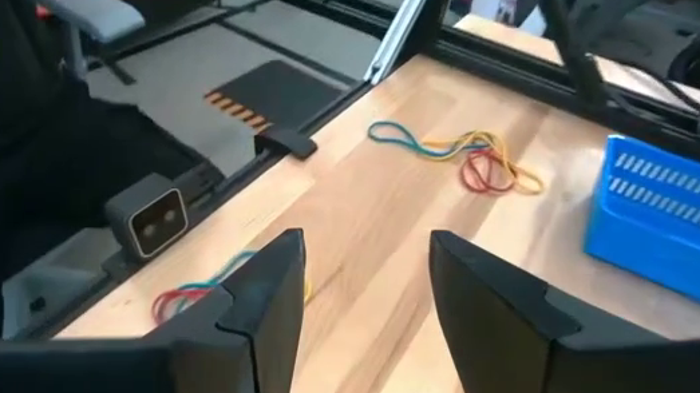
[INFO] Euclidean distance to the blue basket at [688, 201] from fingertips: 414 millimeters
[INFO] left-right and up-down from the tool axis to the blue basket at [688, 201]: 312 millimeters to the right, 101 millimeters down
